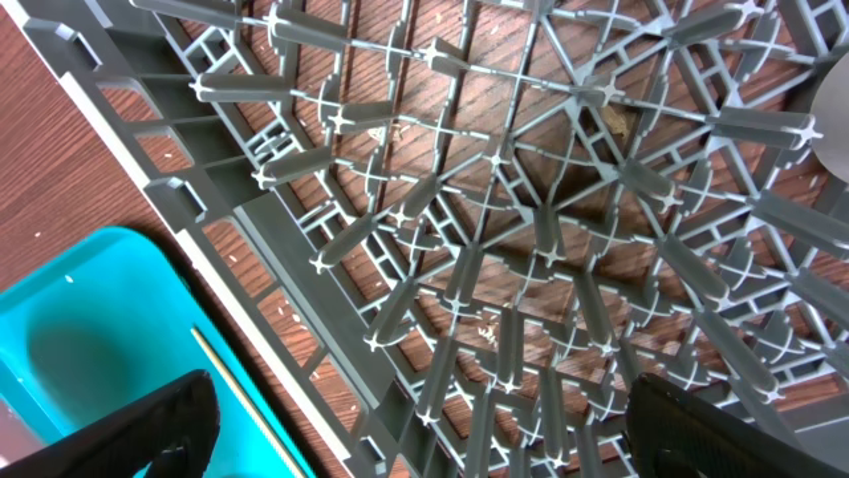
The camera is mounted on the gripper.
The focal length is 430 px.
Input: sideways offset the teal tray at pixel (101, 314) vs gripper
Output: left 0.302 meters
Input: What's the remaining forward stroke to the teal tray at pixel (101, 314)?
Output: 0.261 meters
